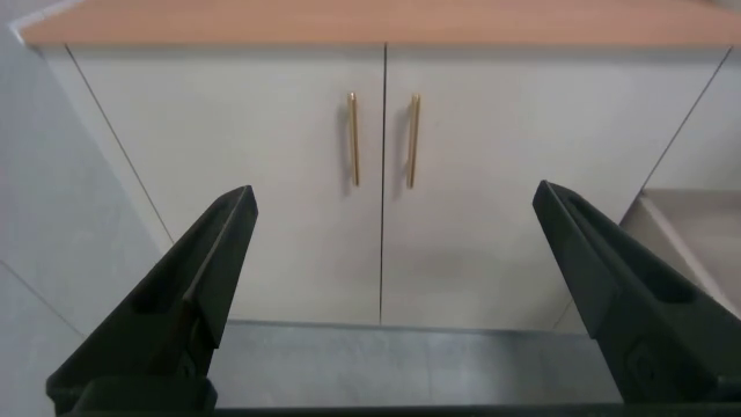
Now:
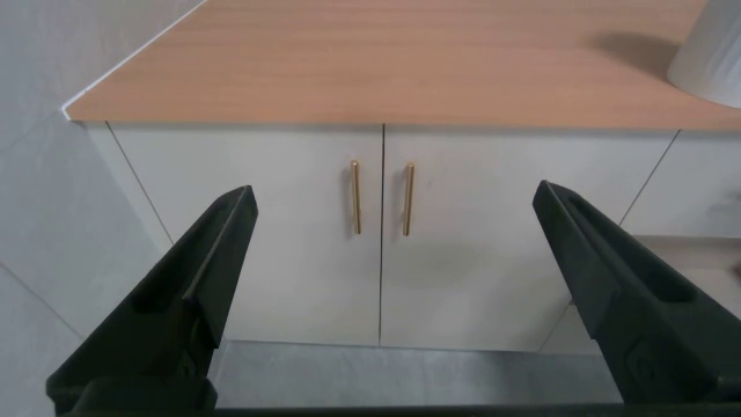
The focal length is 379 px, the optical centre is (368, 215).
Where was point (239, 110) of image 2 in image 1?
[218, 28]
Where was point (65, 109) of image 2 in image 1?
[18, 30]
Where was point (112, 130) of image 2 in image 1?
[76, 60]
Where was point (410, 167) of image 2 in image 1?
[415, 101]
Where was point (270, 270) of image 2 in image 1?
[260, 235]
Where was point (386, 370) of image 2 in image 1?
[387, 353]
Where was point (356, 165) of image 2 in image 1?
[353, 99]
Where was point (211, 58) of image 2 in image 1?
out of view
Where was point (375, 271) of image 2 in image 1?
[376, 235]
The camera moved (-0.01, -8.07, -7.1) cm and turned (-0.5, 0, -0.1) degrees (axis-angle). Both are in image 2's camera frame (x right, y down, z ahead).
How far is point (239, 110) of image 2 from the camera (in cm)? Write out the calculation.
Match in image 1: (218, 28)
Lens distortion: small
Without the rotation = (218, 28) rotated by (0.5, 0, 0.1) degrees = (218, 24)
Disparity in y = 24 - 110 = -86 px
Pixels from centre = 24 - 215 = -191 px
Depth = (focal length * move down - pixels from centre * move ahead) / disparity = (379 * (-8.07) - (-191) * (-7.1)) / (-86) = (-3058.53 - 1356.1) / (-86) = -4414.63 / (-86) = 51.3 cm
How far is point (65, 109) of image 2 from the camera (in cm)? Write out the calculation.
Match in image 1: (18, 30)
Lens distortion: small
Without the rotation = (18, 30) rotated by (0.5, 0, 0.1) degrees = (17, 25)
Disparity in y = 25 - 109 = -84 px
Pixels from centre = 25 - 215 = -190 px
Depth = (focal length * move down - pixels from centre * move ahead) / disparity = (379 * (-8.07) - (-190) * (-7.1)) / (-84) = (-3058.53 - 1349) / (-84) = -4407.53 / (-84) = 52.5 cm
